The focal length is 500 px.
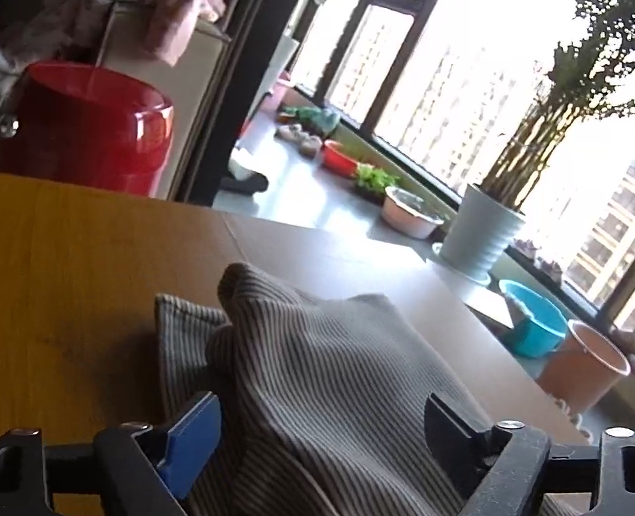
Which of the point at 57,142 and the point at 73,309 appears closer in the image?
the point at 73,309

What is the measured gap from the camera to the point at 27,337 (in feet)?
0.788

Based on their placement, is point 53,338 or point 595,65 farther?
point 595,65

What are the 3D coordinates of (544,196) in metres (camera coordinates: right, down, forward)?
(1.087, -0.303, 2.214)

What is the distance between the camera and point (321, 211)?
2301 mm

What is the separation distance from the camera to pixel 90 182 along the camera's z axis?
1.926 ft

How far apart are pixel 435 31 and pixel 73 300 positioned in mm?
3090

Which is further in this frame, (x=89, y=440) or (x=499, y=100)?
(x=499, y=100)

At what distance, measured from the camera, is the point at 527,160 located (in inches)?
78.79

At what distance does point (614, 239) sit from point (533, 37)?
1.192 m

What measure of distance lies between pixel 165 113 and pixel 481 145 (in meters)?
2.313

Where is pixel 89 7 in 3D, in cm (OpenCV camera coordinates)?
(-41.7, -46.5, 76.6)

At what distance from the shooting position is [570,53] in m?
1.865

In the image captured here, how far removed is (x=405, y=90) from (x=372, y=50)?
502 millimetres

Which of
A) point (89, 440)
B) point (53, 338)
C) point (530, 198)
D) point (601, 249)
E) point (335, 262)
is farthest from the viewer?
point (530, 198)

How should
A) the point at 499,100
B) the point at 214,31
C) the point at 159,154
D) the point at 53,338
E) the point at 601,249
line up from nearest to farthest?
the point at 53,338, the point at 159,154, the point at 214,31, the point at 601,249, the point at 499,100

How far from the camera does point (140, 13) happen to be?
0.781 meters

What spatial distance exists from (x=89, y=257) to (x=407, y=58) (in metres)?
3.085

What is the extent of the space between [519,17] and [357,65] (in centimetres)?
133.7

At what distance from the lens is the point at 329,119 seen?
337.2 cm

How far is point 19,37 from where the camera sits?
2.720ft

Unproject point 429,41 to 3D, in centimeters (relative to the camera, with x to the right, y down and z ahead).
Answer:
(70.5, -137.2, 289.9)

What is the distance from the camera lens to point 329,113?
3390 millimetres
